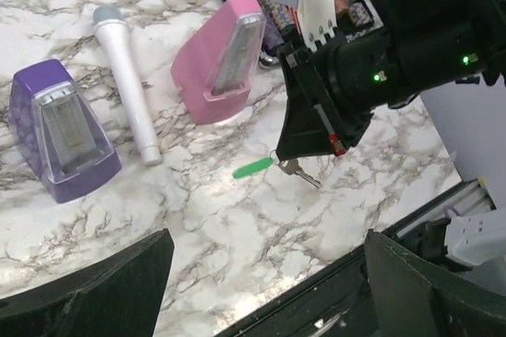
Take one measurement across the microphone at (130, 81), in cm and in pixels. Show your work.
Physical span ~ 23.6 cm
Edges: (102, 5), (160, 162)
Apparent span = sqrt((160 - 102)**2 + (162 - 5)**2) = 167 px
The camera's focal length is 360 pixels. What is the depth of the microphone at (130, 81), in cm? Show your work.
Depth = focal length * physical span / apparent span = 360 * 23.6 / 167 = 50.9 cm
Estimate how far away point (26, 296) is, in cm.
8.1
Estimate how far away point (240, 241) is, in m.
0.55
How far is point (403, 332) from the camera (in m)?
0.10
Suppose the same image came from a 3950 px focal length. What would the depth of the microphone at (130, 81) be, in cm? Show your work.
Depth = focal length * physical span / apparent span = 3950 * 23.6 / 167 = 558.2 cm
